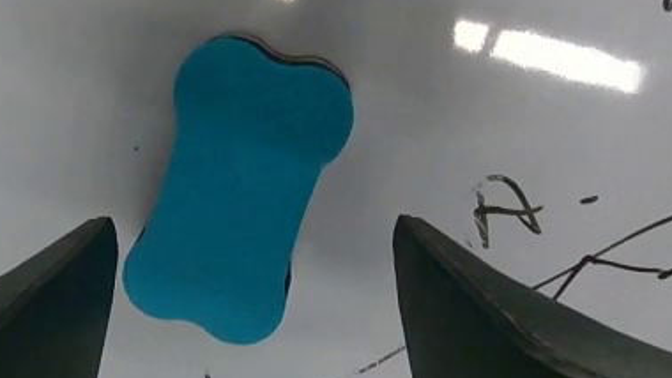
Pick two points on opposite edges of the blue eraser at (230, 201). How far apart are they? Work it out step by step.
True size ≈ 7.1 cm
Edges: (191, 321), (280, 53)
Size in pixels = √((280 - 191)² + (321 - 53)²) = 282 px
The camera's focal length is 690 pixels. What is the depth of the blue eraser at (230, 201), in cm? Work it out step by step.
Depth = focal length × true size / size in pixels = 690 × 7.1 / 282 = 17.4 cm
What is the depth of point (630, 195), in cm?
17.0
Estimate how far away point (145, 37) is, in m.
0.17
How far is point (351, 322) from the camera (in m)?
0.19
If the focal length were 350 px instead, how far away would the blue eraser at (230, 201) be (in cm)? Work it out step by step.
Depth = focal length × true size / size in pixels = 350 × 7.1 / 282 = 8.8 cm
